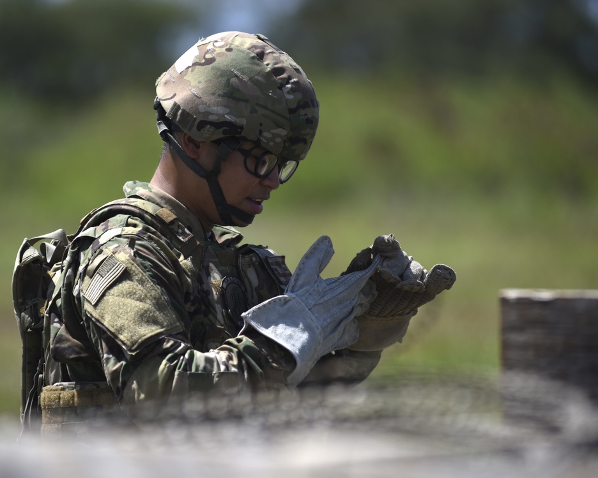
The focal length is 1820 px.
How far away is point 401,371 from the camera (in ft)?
15.0

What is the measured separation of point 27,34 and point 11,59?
1.71 meters

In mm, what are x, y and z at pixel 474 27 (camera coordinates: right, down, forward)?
(7509, -9054, 77937)

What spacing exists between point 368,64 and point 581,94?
922cm

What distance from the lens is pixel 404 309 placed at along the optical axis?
19.5 feet

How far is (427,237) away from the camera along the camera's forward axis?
137 feet

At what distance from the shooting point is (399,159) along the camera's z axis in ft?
204

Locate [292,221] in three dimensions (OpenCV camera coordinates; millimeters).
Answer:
(-171, -485, 51158)

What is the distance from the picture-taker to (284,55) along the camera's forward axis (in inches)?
240

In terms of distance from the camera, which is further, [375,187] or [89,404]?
[375,187]

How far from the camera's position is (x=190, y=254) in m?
5.57

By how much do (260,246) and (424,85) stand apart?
2538 inches

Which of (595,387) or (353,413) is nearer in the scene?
(353,413)

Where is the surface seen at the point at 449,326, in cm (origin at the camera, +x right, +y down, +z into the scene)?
(196, 114, 2374)

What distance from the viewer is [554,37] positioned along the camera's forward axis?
76.2 metres

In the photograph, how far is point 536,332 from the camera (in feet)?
30.2

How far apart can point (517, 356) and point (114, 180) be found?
1967 inches

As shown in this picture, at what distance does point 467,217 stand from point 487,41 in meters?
29.6

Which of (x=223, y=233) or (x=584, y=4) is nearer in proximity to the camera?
(x=223, y=233)

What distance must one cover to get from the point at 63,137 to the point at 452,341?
150 ft

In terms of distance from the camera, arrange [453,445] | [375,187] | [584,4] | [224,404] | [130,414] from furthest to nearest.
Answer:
[584,4] > [375,187] > [130,414] > [224,404] > [453,445]

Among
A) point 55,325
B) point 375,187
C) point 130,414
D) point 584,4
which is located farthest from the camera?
point 584,4

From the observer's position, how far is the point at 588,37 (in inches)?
3033
